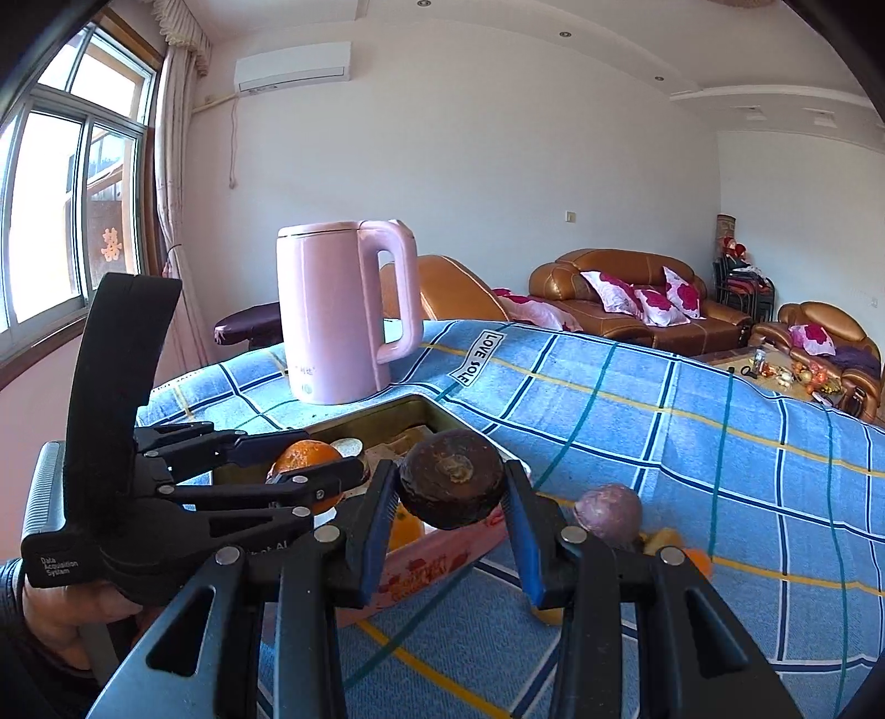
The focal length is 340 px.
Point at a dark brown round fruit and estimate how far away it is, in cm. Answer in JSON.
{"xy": [453, 473], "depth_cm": 10.7}
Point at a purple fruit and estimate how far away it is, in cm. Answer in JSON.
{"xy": [609, 510], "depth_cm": 18.0}
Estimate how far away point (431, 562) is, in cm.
17.3
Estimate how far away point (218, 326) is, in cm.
153.6
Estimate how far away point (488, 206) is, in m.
2.20
